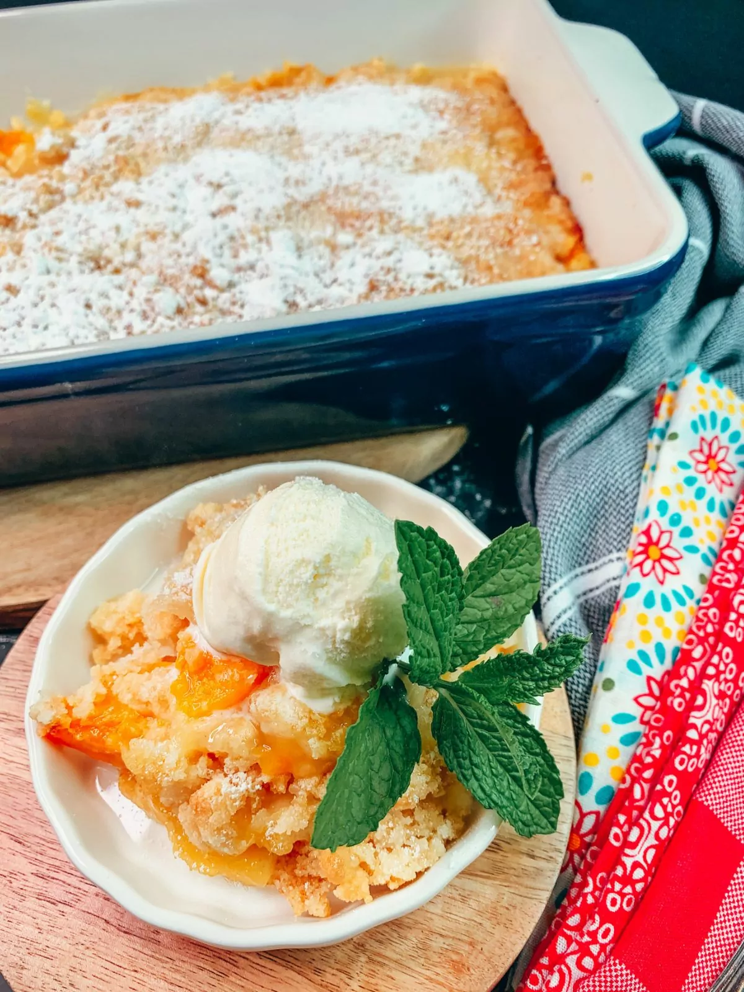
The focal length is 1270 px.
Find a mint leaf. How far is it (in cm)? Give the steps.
Pixel: (370, 769)
Edge pixels: (332, 850), (404, 686)
Apparent size = sqrt((404 - 332)^2 + (850 - 686)^2) = 179 px
Physical size: about 4.7 cm
Depth = focal length * physical size / apparent size = 1270 * 4.7 / 179 = 33.3 cm
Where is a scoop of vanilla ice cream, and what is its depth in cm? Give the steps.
Pixel: (305, 588)
Edge pixels: (245, 511), (370, 676)
Apparent size = sqrt((370 - 245)^2 + (676 - 511)^2) = 207 px
Physical size: about 5.6 cm
Depth = focal length * physical size / apparent size = 1270 * 5.6 / 207 = 34.4 cm
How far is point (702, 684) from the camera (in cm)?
40.2
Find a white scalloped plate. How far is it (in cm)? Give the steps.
Pixel: (141, 838)
Edge pixels: (185, 934), (244, 469)
Apparent size = sqrt((244 - 185)^2 + (934 - 469)^2) = 469 px
Physical size: about 13.9 cm
Depth = focal length * physical size / apparent size = 1270 * 13.9 / 469 = 37.6 cm
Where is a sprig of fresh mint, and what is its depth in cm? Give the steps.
Pixel: (459, 702)
Edge pixels: (352, 844), (513, 529)
Apparent size = sqrt((513 - 352)^2 + (844 - 529)^2) = 354 px
Physical size: about 9.6 cm
Depth = focal length * physical size / apparent size = 1270 * 9.6 / 354 = 34.4 cm
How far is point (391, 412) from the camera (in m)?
0.462
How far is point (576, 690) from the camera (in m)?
0.420
